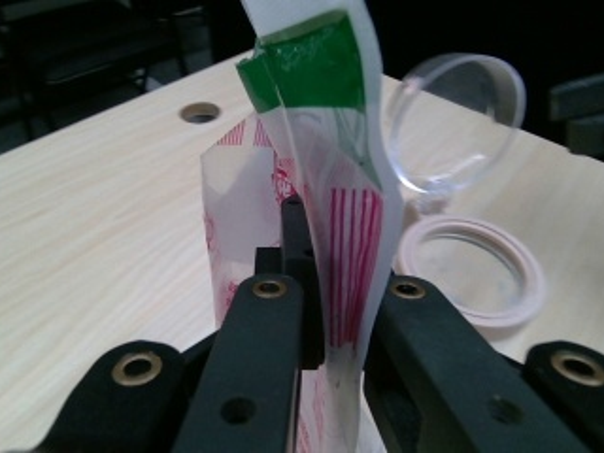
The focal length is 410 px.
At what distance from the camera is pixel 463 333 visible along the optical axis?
66 millimetres

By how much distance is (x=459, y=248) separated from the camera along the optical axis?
254mm

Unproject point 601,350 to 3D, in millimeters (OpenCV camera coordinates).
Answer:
(218, 90, 304)

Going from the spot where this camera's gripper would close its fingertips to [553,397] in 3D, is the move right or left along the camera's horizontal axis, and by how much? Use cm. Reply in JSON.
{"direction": "right", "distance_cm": 2.7}

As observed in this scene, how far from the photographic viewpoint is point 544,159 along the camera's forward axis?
1.536 feet

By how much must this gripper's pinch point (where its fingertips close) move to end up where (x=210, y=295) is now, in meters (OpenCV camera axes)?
(-0.077, 0.051, 0.203)

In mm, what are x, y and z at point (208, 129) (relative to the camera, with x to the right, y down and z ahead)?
(-108, -112, 470)

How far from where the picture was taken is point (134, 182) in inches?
15.77

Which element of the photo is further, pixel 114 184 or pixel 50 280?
pixel 114 184

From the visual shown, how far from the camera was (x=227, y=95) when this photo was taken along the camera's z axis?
52.6 cm

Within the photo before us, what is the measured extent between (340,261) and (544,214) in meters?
0.397

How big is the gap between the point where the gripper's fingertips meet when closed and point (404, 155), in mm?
367

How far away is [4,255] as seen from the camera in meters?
0.328

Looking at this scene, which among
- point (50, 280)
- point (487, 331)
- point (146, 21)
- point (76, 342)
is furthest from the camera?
point (146, 21)

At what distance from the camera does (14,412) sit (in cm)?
24.7

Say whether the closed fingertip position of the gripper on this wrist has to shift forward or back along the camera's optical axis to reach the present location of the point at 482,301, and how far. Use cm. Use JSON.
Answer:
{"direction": "forward", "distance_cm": 12.2}

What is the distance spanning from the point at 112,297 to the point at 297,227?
25.8cm

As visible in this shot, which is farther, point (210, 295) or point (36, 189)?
point (36, 189)

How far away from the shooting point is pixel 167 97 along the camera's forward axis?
0.515 metres

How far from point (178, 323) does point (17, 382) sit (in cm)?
10.7

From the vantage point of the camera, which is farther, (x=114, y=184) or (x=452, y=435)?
(x=114, y=184)

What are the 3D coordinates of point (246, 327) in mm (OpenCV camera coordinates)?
(-9, 16, 66)

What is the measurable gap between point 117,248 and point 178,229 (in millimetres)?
52

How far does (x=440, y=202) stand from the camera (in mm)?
405

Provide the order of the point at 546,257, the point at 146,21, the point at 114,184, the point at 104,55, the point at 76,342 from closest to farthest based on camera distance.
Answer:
the point at 76,342, the point at 546,257, the point at 114,184, the point at 104,55, the point at 146,21

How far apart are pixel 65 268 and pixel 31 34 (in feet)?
3.471

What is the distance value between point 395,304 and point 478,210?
0.364 metres
